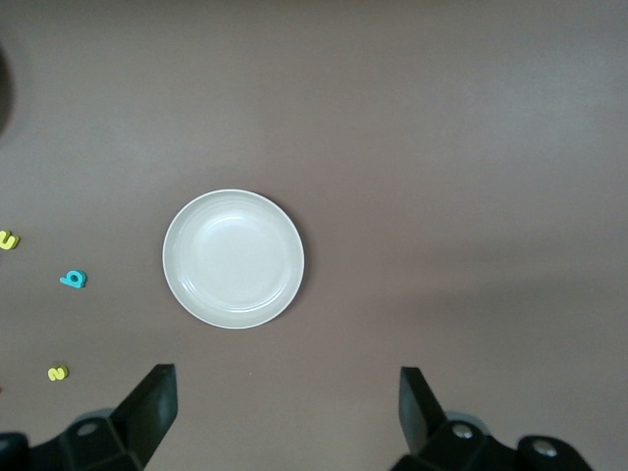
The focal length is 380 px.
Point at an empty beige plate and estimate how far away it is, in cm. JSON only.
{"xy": [235, 258], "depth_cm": 54.7}
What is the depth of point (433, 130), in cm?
51.8
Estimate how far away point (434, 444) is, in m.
0.100
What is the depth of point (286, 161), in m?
0.528
